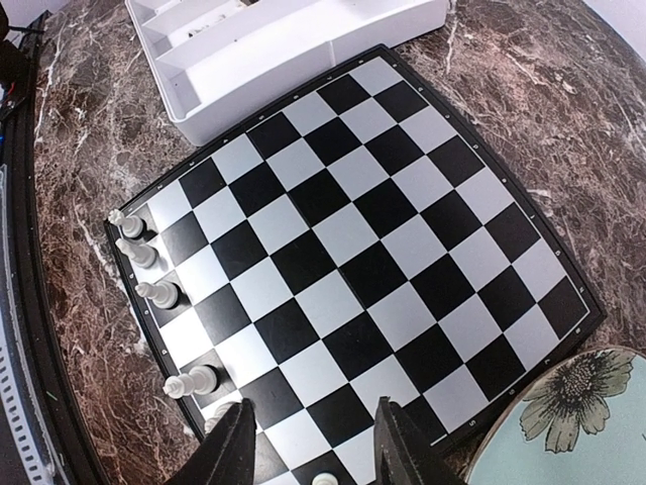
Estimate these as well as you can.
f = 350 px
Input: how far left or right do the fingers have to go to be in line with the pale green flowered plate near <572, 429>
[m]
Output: 0.180 meters to the right or so.
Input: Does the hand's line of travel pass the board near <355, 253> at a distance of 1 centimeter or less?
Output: No.
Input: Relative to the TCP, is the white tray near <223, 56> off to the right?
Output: No.
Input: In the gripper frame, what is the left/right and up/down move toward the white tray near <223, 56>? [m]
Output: Go 0.090 meters to the left and 0.124 meters up.
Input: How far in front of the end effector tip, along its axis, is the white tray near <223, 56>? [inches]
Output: Close to 11.2 inches.
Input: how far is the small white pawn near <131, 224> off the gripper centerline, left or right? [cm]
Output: My estimate is 14.1 centimeters to the left.
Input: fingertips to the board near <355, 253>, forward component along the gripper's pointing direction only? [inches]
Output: 5.1 inches along the approach axis.
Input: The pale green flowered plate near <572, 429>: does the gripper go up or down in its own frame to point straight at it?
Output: The gripper should go down.
